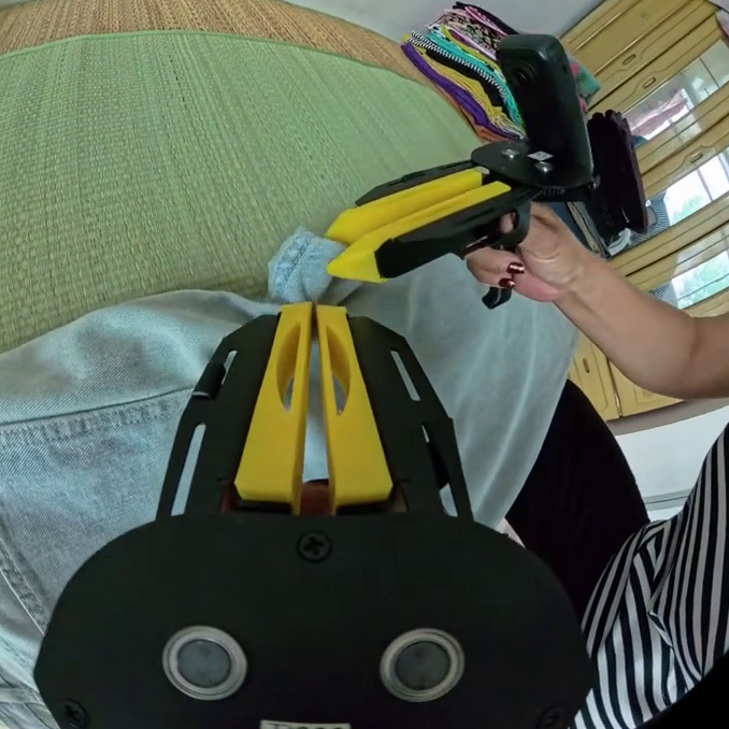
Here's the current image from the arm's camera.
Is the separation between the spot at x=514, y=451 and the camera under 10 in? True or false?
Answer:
False
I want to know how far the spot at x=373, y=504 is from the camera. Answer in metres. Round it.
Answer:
About 0.07 m
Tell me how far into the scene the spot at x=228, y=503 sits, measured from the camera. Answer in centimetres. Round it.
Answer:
About 6 cm
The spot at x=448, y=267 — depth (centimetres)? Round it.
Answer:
About 37 cm
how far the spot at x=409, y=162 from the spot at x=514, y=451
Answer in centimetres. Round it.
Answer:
About 44 cm
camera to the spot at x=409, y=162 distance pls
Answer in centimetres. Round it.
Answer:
About 41 cm
